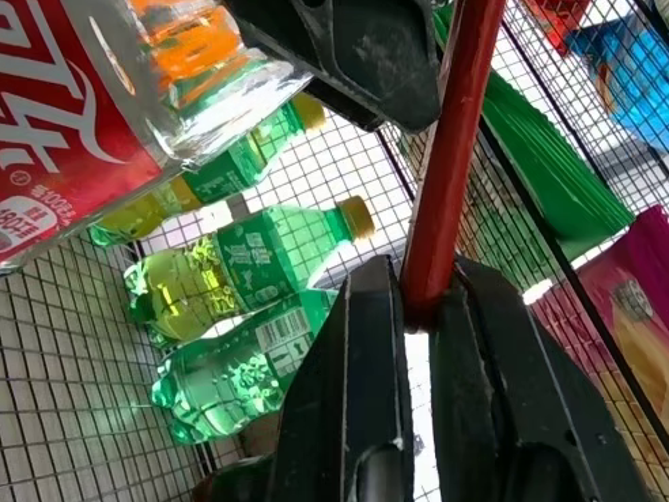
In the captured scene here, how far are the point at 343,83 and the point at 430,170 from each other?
0.069 ft

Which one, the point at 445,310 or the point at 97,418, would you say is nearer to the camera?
the point at 445,310

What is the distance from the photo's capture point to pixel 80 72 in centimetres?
8.0

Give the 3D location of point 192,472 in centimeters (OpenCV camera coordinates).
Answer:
(-8.6, 13.4, 33.3)

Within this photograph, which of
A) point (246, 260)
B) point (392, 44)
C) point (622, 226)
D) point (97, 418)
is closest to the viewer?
point (392, 44)

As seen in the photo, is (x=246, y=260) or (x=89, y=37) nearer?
(x=89, y=37)

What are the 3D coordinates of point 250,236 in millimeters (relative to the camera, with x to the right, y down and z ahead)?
(-51, -10, 333)

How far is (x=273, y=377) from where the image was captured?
309 mm

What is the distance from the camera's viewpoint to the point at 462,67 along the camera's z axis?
86 millimetres

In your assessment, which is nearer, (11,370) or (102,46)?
(102,46)

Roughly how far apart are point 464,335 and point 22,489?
0.187 meters

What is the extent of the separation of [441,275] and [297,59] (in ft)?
0.133

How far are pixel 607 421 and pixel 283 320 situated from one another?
26.3 centimetres

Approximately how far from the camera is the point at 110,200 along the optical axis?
0.334 ft

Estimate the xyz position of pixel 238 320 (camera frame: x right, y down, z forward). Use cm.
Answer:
(-6.0, 4.3, 34.5)

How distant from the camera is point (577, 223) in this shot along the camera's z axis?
0.188 m

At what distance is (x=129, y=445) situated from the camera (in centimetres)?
27.4

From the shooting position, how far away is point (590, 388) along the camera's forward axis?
2.58 inches

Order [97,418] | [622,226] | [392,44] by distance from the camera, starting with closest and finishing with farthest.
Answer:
[392,44] → [622,226] → [97,418]

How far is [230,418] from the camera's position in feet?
1.044

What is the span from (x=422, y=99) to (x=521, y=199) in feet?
0.436

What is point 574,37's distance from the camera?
15.12 inches
